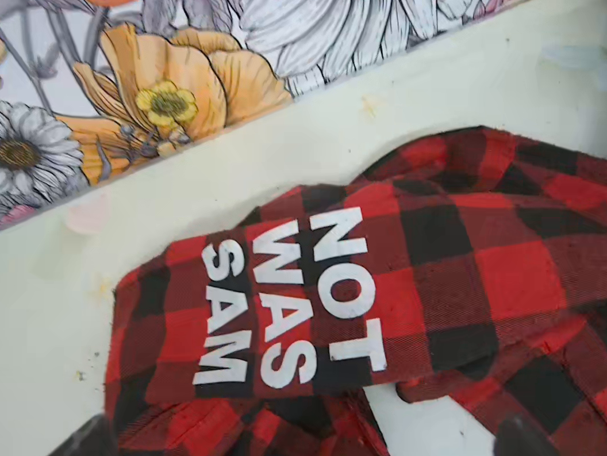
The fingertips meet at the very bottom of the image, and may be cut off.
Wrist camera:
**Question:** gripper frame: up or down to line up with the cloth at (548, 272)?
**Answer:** down

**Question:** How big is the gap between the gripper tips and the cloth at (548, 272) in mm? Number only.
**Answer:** 179

